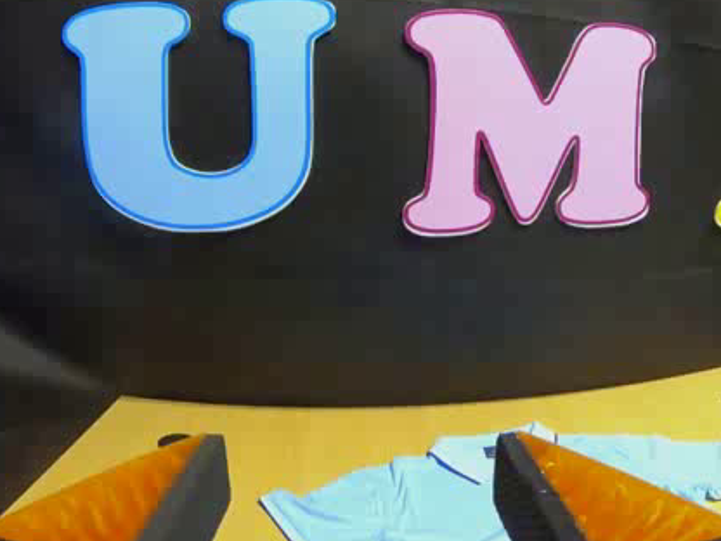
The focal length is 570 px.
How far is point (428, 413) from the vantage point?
819 millimetres

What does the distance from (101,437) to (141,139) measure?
1.537ft

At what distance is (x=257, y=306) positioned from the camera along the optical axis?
73.1 cm

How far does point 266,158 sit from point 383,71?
18.2cm

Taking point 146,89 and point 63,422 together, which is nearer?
point 146,89

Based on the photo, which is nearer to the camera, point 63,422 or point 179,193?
point 179,193

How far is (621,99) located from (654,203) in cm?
17.6

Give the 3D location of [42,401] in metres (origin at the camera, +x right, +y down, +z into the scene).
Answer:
(-0.487, 0.247, 0.748)

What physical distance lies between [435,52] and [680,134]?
37.5cm

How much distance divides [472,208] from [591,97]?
0.230 m

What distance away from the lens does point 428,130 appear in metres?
0.649

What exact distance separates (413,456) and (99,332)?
47.0 cm

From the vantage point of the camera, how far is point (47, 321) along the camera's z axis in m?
0.712

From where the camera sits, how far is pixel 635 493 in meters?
0.111

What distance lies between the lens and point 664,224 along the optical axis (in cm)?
72.4

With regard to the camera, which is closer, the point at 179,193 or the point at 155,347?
the point at 179,193

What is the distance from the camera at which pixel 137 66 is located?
1.930 feet

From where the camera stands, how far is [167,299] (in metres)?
0.717

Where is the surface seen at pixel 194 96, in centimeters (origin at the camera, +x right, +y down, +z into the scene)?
(-19.7, -22.6, 60.9)

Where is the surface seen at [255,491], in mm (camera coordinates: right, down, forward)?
(-124, 302, 614)

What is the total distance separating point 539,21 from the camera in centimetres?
61.7
